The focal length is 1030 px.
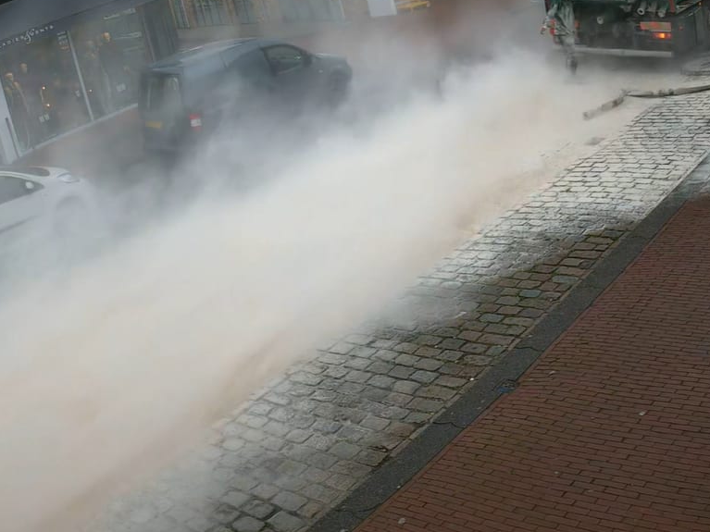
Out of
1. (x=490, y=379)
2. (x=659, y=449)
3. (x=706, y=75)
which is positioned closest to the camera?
(x=659, y=449)

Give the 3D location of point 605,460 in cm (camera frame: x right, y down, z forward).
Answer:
(152, 118, 622)

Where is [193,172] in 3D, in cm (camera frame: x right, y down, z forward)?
(-229, -133, 1476)

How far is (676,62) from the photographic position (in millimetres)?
16442

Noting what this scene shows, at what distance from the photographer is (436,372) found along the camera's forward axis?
26.2 ft

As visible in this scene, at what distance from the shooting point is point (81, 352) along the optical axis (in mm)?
9760

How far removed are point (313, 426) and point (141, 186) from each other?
854cm

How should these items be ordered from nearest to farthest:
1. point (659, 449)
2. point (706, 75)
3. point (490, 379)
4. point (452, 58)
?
point (659, 449) < point (490, 379) < point (706, 75) < point (452, 58)

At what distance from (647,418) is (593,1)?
11115mm

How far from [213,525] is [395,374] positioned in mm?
2089

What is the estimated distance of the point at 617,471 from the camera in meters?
6.08

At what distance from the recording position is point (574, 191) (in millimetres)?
11496

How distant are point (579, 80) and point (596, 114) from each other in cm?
229

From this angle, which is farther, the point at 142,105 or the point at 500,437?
the point at 142,105

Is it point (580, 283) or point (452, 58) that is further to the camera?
point (452, 58)

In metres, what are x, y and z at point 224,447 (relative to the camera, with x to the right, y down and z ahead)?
(-0.95, 1.32, 7.58)

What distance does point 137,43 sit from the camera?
24929mm

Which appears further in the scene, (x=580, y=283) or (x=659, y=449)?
(x=580, y=283)

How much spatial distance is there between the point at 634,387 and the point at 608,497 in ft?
4.30

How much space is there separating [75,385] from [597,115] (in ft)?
28.2

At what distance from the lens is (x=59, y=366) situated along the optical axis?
31.4 ft

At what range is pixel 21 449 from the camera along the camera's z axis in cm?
815

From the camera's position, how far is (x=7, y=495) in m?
7.52
